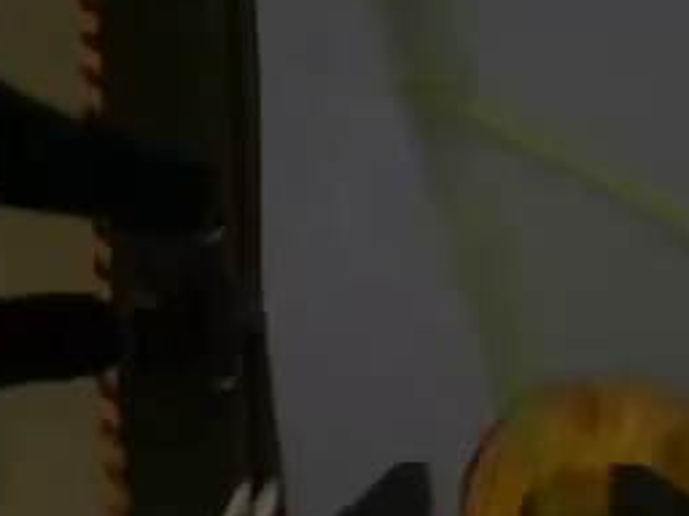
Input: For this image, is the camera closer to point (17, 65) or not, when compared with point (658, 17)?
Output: No
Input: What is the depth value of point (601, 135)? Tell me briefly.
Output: In this image, the depth of point (601, 135) is roughly 12.0 inches.
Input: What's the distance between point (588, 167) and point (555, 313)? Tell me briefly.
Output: The estimated distance from point (555, 313) to point (588, 167) is 2.0 inches.
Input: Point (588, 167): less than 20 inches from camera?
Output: Yes
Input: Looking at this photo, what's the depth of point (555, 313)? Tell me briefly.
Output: Measured from the camera, point (555, 313) is 11.8 inches away.
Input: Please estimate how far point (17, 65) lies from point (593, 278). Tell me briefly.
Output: The real-world distance between point (17, 65) and point (593, 278) is approximately 60.4 inches.
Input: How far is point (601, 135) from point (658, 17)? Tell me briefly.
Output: The direct distance between point (601, 135) and point (658, 17) works out to 1.8 inches.
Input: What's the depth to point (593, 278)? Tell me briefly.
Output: Point (593, 278) sits 11.7 inches from the camera.
